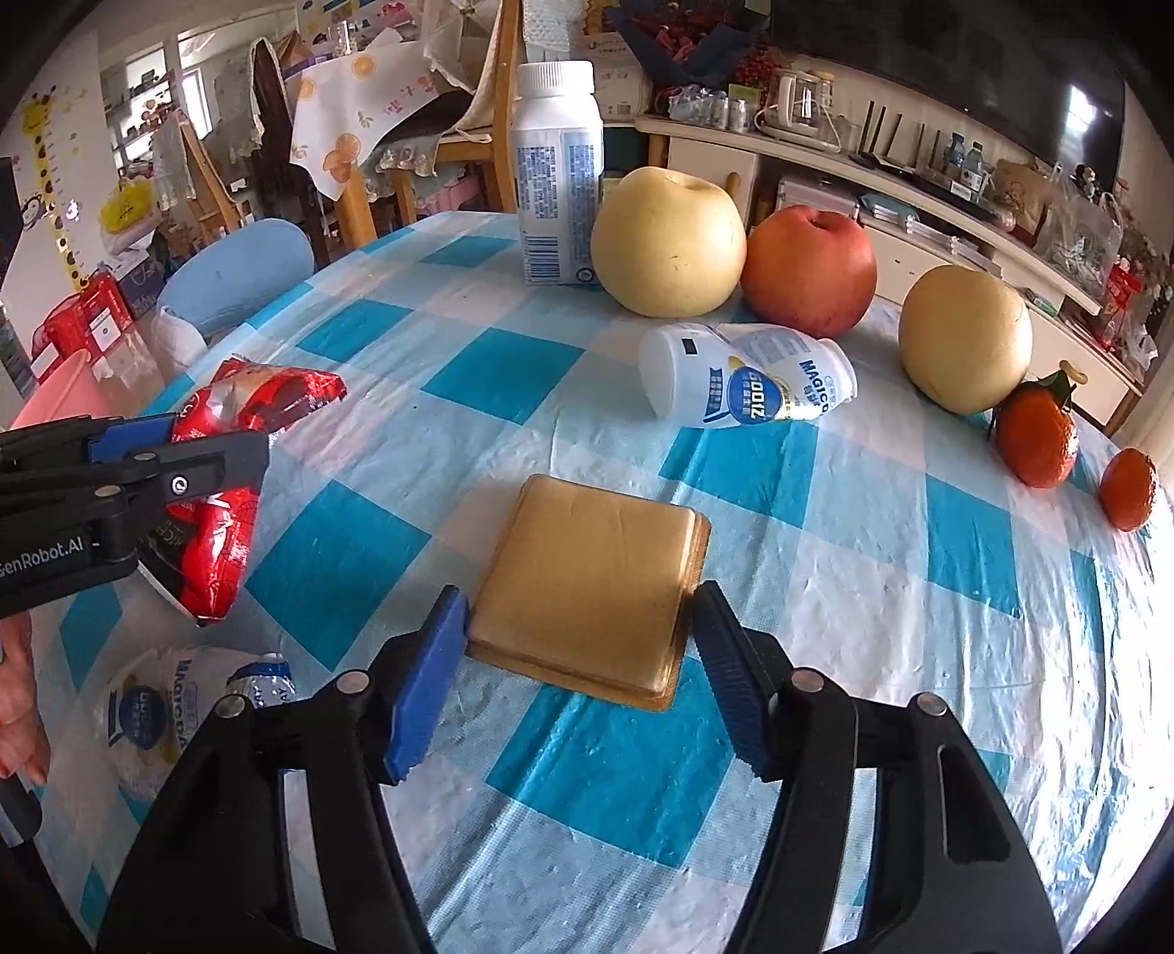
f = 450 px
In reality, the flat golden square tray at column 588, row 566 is 2 in wide.
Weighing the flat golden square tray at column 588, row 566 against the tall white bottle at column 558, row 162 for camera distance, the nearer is the flat golden square tray.
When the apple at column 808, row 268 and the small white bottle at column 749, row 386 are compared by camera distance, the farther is the apple.
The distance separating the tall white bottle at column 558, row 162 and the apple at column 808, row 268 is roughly 5 in.
